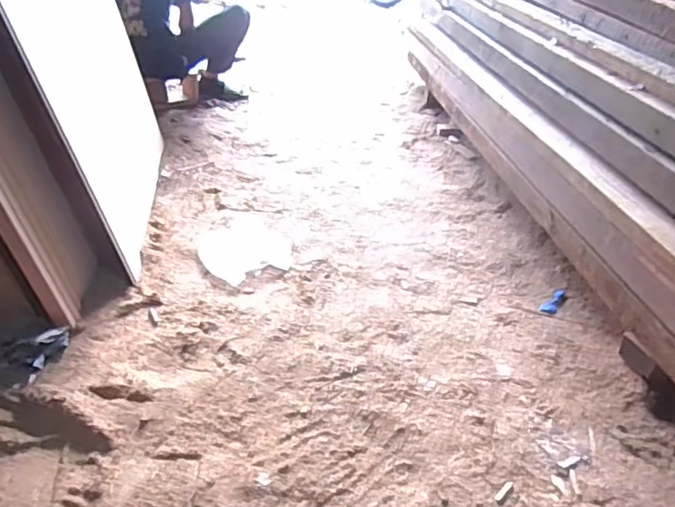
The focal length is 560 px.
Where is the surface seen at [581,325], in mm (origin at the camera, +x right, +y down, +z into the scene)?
(582, 171, 1330)

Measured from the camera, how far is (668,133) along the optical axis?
1217 millimetres

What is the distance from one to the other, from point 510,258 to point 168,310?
0.937m

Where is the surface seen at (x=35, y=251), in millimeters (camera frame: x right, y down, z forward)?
(-607, -5, 1126)

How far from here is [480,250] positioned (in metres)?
1.619

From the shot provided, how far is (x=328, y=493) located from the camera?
95.8 cm

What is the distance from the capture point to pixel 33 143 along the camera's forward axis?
1.091 metres

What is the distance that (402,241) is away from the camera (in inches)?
65.09

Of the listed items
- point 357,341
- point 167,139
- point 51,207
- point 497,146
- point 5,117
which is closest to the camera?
point 5,117

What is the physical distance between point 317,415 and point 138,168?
3.806ft

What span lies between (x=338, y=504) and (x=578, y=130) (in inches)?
43.30

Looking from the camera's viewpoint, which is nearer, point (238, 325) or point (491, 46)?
point (238, 325)

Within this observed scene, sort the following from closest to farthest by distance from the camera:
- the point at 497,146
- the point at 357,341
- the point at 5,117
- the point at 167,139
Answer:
1. the point at 5,117
2. the point at 357,341
3. the point at 497,146
4. the point at 167,139

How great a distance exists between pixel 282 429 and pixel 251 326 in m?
0.291

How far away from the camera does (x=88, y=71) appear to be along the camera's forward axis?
1.617 m

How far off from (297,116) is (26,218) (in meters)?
1.437

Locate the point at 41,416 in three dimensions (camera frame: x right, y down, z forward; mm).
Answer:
(-539, 297, 1021)

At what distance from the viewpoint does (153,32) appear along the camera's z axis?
2136mm

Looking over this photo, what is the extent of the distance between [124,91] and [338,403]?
1.246m

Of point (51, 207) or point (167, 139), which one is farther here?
point (167, 139)

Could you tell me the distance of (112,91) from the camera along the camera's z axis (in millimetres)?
1721

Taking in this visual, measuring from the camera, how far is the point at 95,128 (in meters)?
1.671

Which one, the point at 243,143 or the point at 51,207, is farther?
the point at 243,143
